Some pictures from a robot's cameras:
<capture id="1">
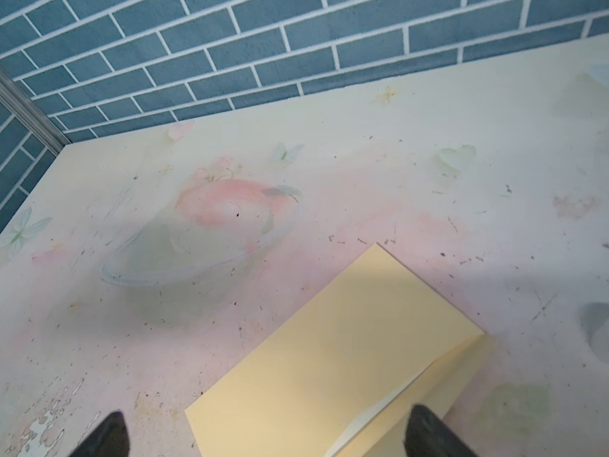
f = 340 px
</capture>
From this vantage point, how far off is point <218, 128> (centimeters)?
52.8 cm.
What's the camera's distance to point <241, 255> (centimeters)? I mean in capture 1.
36.7 cm.
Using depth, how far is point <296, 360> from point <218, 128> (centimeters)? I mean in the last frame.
37.3 cm.
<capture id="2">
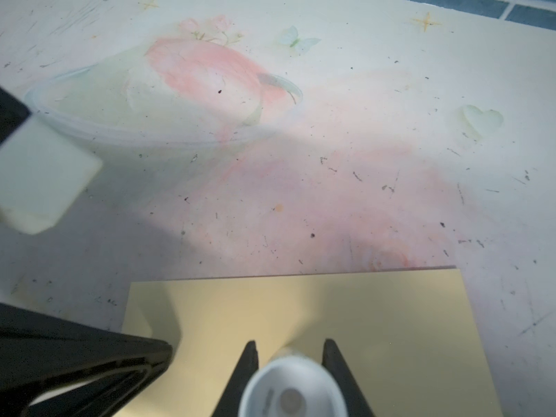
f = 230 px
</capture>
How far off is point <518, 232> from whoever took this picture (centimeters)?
16.0 cm.
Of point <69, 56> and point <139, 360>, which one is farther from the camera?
Point <69, 56>.
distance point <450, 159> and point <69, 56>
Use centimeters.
39.5 cm.
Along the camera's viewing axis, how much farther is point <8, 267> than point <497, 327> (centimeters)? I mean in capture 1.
21.3 cm.
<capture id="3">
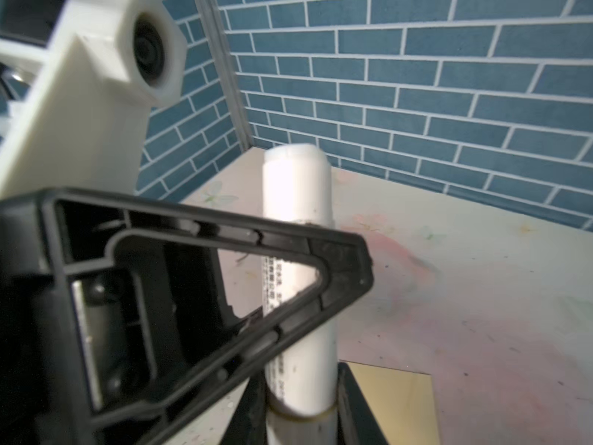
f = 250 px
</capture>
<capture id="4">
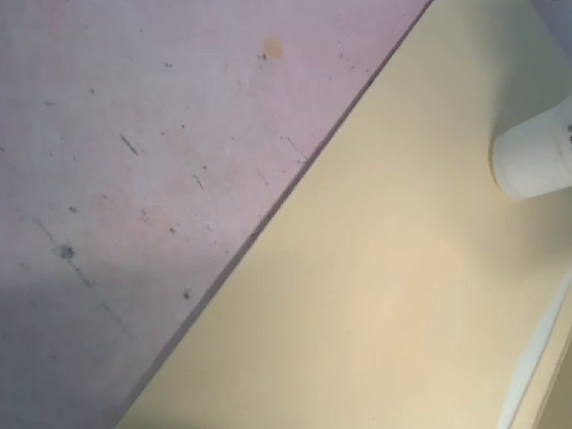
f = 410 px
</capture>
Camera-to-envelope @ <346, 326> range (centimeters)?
10.7 cm.
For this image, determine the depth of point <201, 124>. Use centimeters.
10.5 cm.
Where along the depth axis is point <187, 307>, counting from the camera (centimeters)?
9.3 cm.
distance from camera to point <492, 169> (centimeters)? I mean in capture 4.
14.2 cm.
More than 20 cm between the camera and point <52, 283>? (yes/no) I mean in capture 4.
No.
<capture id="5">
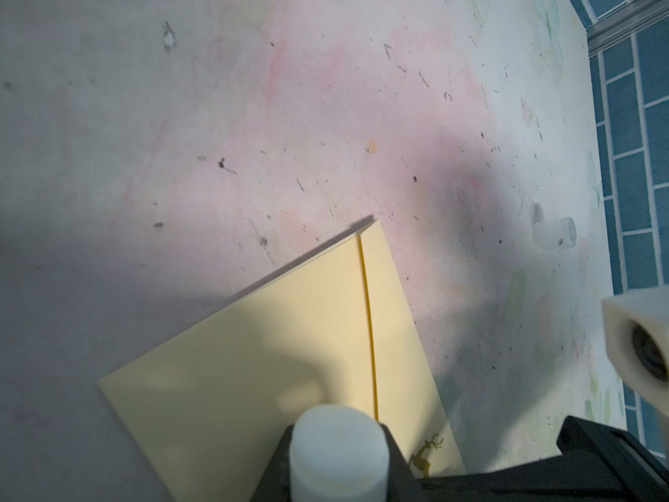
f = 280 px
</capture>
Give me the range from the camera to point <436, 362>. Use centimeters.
14.8 cm.
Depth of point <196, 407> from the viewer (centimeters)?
7.8 cm.
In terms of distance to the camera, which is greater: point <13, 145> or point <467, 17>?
Point <467, 17>.
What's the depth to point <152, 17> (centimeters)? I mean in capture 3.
9.5 cm.
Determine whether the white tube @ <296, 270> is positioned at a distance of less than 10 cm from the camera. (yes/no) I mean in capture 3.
Yes.
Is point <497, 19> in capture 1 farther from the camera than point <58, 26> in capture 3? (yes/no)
Yes.
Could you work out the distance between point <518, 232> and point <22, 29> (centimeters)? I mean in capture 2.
53.4 cm.
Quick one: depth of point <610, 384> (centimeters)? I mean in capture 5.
37.8 cm.
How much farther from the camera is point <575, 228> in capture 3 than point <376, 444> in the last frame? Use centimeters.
36.5 cm.
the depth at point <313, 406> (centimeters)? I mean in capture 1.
26.3 cm.
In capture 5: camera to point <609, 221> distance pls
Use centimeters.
49.9 cm.
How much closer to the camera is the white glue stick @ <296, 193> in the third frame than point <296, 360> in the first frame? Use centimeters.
21.0 cm.
